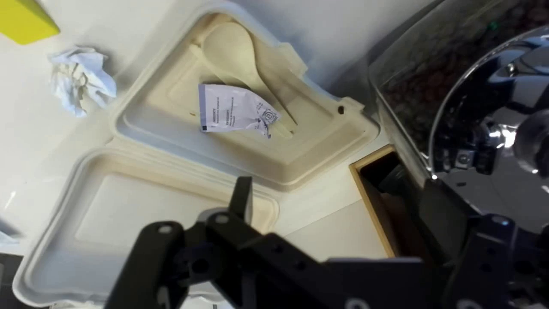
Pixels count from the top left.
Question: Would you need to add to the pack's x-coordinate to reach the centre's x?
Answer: Yes.

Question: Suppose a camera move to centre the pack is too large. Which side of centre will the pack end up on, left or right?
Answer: Right.

